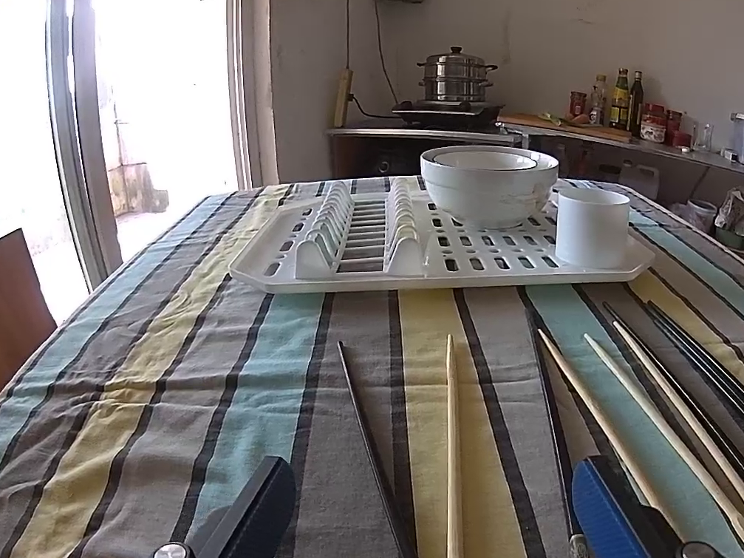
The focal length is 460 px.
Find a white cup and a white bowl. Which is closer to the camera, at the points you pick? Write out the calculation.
White cup: at (595, 219), depth ≈ 36.7 cm
White bowl: at (484, 185), depth ≈ 43.1 cm
Comparison: 36.7 < 43.1
Closer to the camera: white cup
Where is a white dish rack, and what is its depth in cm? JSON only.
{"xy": [312, 242], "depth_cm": 35.4}
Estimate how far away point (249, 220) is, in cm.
54.7
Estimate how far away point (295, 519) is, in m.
0.182
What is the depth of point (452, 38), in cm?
164.4
